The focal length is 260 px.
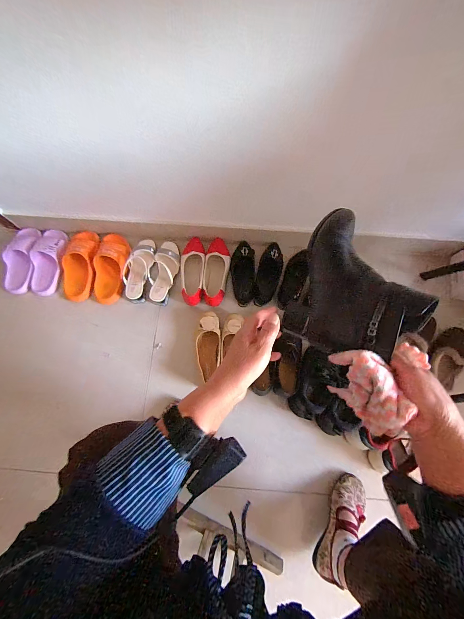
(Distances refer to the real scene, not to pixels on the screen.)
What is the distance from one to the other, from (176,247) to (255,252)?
285 millimetres

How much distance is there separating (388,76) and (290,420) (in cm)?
114.3

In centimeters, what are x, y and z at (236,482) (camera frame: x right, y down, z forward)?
(1.4, 49.1, 73.6)

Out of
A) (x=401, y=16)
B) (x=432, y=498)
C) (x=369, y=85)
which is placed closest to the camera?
(x=432, y=498)

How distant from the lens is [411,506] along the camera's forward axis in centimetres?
28.1

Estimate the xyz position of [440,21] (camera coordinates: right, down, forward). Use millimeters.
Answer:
(564, -780, 700)

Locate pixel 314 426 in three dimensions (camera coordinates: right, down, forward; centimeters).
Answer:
(24.1, 34.1, 75.3)

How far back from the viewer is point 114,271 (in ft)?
2.841

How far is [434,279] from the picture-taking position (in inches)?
35.06

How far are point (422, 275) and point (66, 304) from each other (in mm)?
1236

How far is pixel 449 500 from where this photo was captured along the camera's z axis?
0.863ft

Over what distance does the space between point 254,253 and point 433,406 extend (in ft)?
2.262

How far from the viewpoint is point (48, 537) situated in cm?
24.9

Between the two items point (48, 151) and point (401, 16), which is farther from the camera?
point (48, 151)

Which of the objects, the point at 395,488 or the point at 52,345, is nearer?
the point at 395,488

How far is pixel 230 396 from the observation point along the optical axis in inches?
12.05

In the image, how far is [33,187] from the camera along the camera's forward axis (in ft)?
2.956

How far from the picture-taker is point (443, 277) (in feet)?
2.866

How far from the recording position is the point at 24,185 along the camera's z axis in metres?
0.875

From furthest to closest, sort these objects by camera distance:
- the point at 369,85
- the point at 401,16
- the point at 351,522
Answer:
the point at 369,85
the point at 401,16
the point at 351,522

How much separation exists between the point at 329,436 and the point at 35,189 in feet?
4.144

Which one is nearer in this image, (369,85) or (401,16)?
(401,16)

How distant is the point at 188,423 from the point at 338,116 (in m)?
1.200
